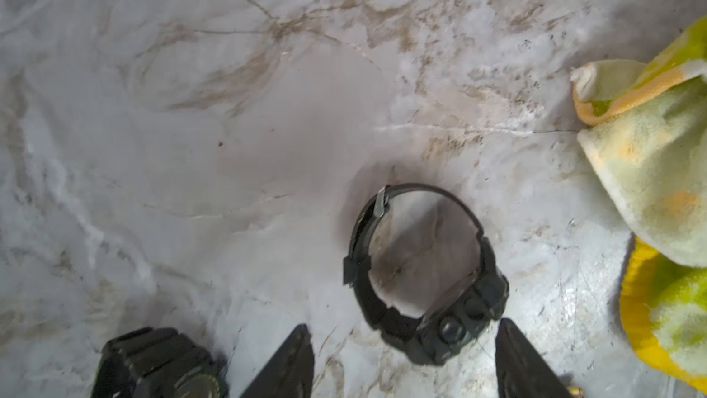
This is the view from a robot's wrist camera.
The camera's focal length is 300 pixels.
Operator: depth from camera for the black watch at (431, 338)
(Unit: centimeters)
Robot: 12.7
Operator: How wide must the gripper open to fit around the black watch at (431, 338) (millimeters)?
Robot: 75
